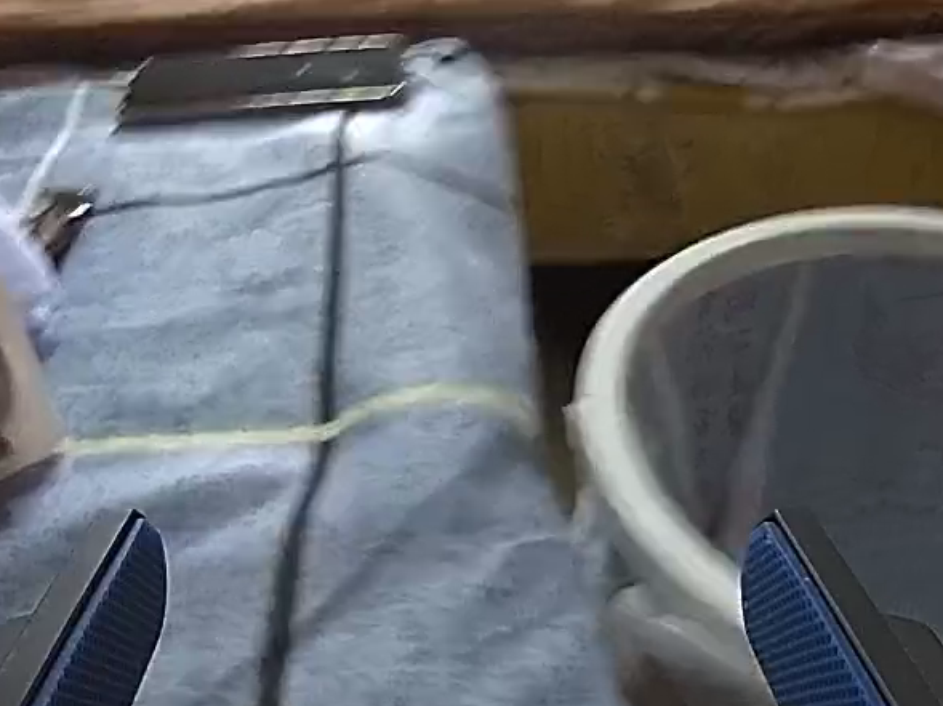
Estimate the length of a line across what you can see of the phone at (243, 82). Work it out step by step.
True span ≈ 15.6 cm
Opposite edges: (127, 93), (403, 67)
Apparent span = √((403 − 127)² + (93 − 67)²) = 277 px
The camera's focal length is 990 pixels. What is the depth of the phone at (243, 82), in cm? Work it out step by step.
Distance = focal length × true span ÷ apparent span = 990 × 15.6 ÷ 277 = 55.8 cm
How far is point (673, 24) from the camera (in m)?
0.851
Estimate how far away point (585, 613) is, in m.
0.237
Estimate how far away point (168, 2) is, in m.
0.906
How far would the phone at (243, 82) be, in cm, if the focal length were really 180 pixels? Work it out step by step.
Distance = focal length × true span ÷ apparent span = 180 × 15.6 ÷ 277 = 10.1 cm
